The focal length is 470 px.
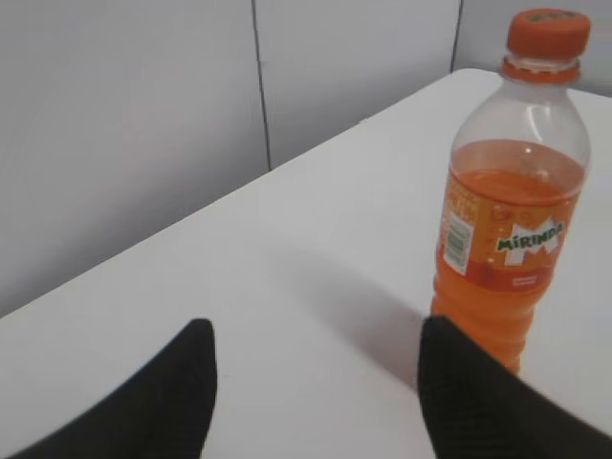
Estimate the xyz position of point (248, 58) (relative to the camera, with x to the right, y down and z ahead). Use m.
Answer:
(-0.063, -0.168, 0.511)

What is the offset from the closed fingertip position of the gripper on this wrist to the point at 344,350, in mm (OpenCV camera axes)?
(25, 61, 214)

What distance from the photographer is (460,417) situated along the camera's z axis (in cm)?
9.3

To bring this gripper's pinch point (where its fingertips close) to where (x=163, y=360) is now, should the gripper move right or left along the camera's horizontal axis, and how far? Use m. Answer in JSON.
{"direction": "left", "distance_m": 0.031}

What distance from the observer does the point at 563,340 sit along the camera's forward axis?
333 mm

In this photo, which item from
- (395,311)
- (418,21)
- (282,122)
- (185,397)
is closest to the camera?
(185,397)

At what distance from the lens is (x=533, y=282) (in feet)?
0.775

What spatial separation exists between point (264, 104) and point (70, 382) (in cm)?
36.4

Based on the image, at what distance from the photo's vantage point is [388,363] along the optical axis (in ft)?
1.061

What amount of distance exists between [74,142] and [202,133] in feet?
0.439

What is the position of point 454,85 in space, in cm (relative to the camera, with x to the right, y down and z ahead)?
(22.3, -19.3, 71.1)

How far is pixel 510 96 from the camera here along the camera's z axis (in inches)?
8.34

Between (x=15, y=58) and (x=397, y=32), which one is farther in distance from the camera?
(x=397, y=32)

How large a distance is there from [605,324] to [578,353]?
4.0 cm

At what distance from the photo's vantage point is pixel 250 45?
0.508 m

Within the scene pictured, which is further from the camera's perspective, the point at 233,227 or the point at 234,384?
the point at 233,227

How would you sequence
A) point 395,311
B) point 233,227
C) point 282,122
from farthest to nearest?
point 282,122 > point 233,227 > point 395,311

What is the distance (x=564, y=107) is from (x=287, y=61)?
0.420 metres

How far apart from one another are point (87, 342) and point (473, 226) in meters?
0.289

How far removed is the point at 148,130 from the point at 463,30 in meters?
0.613

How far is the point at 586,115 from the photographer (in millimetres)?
619

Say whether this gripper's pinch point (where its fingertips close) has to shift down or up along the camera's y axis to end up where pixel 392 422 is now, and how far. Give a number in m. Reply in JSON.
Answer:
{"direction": "down", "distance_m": 0.092}

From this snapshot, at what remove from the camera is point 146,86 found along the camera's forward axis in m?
0.424

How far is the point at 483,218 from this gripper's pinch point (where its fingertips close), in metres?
0.134

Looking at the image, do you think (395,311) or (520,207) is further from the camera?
(395,311)

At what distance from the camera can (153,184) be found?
468mm

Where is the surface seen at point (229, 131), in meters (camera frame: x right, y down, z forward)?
(-0.085, -0.092, 0.524)
